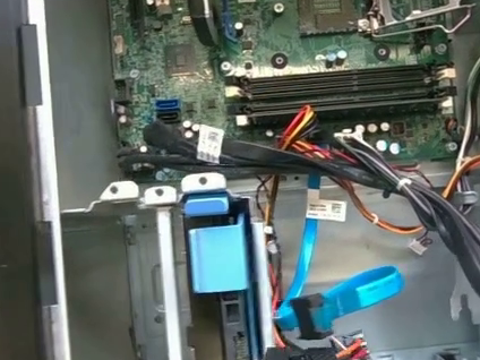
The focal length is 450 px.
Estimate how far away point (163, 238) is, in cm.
18.5
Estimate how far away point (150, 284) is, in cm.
33.3
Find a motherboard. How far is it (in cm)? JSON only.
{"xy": [245, 20], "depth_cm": 32.7}
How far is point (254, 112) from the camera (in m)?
0.317
